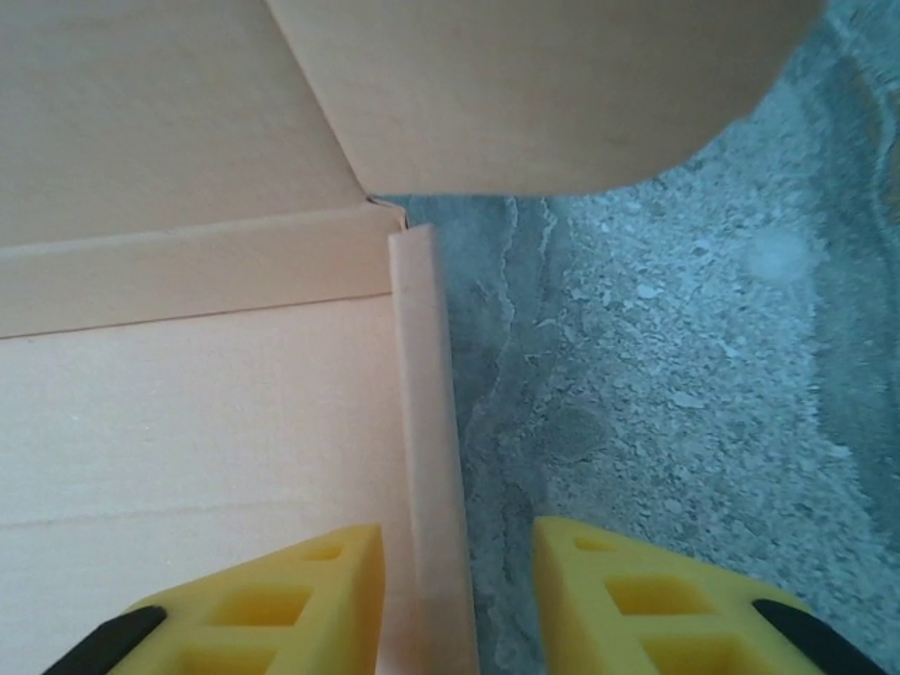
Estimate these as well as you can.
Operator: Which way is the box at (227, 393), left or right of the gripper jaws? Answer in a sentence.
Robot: To reach the box at (227, 393), the hand has to go left.
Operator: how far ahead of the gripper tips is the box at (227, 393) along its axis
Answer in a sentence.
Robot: The approach depth from the fingertips to the box at (227, 393) is about 29 mm.
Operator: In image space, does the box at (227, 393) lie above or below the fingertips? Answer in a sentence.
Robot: The box at (227, 393) appears above the fingertips in the frame.
